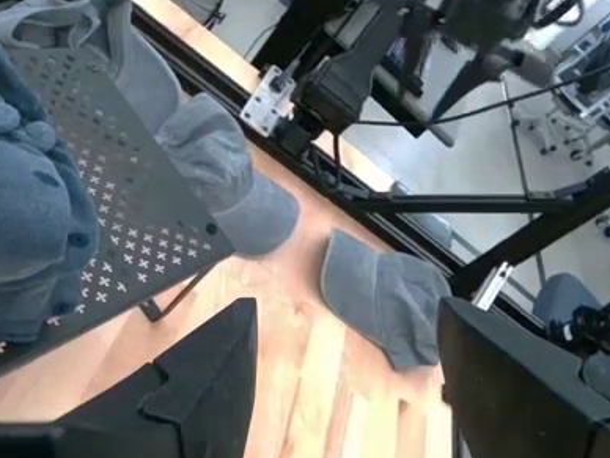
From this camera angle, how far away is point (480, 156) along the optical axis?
12.974 feet

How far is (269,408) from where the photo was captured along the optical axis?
1.658 ft

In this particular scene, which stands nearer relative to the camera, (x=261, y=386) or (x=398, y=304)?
(x=261, y=386)

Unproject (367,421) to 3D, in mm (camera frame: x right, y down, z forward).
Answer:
(70, 216, 573)

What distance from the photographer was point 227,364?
7.8 centimetres

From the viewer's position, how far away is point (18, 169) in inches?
6.95

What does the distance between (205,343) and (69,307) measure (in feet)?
0.70

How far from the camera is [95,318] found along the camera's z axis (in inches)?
11.86

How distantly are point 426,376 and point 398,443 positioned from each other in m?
0.12

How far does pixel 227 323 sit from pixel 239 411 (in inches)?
0.60

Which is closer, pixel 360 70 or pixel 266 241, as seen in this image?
pixel 266 241

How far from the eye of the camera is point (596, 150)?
5391 mm

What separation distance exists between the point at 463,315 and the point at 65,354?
0.40 metres

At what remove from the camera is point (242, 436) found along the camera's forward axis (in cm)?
9.1

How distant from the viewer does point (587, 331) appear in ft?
2.81

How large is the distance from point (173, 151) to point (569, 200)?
1.745 feet

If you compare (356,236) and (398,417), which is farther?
(356,236)

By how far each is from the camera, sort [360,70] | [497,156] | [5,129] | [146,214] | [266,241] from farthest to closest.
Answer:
[497,156] → [360,70] → [266,241] → [146,214] → [5,129]

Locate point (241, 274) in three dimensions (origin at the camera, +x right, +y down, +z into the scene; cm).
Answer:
(-7.3, 5.2, 58.2)

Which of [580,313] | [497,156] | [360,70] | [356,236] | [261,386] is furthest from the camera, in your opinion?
[497,156]

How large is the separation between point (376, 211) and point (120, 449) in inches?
29.66

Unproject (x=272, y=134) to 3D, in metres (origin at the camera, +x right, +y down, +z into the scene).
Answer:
(-0.047, -0.138, 0.744)

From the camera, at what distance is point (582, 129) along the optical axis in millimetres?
5306
